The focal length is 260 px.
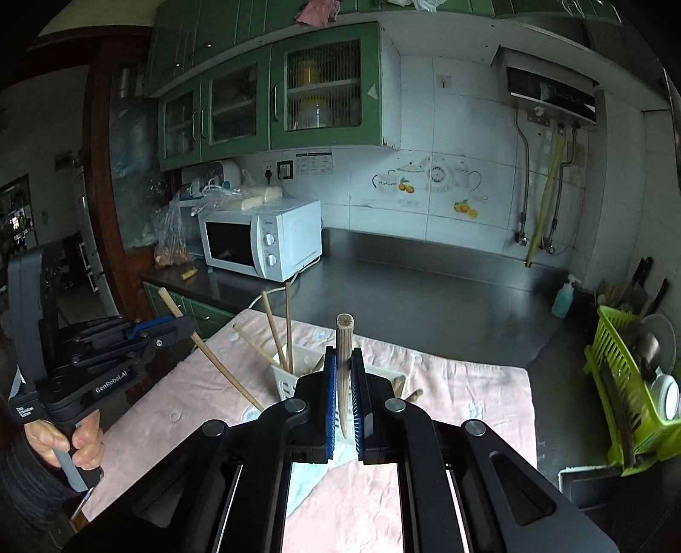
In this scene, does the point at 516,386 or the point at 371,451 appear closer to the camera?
the point at 371,451

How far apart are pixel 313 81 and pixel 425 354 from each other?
85.0cm

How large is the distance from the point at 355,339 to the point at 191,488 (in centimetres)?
60.5

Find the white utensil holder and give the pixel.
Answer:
(292, 379)

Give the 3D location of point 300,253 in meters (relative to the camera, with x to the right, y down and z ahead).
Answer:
(-0.147, -0.135, 0.970)

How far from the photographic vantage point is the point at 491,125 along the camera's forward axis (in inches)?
27.45

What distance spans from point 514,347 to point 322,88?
0.950m

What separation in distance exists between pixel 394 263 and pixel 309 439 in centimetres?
105.6

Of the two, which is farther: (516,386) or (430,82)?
(430,82)

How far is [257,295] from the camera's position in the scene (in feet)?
2.820

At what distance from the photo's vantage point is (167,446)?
338 mm

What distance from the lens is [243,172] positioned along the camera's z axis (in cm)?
104.5

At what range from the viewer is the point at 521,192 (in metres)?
0.761

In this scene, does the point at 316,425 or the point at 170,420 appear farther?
the point at 170,420

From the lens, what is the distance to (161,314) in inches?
43.38

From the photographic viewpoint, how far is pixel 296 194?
1130mm

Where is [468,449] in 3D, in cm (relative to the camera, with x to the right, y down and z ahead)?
(3.5, 4.3, 5.5)

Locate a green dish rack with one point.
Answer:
(630, 396)

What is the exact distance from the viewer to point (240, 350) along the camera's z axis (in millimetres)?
592
